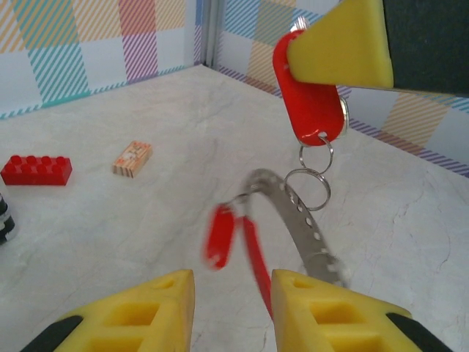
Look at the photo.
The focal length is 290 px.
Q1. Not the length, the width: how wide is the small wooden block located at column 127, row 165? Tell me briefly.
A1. Probably around 1.3 inches.

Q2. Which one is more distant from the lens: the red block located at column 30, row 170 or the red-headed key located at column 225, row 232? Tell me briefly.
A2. The farther one is the red block.

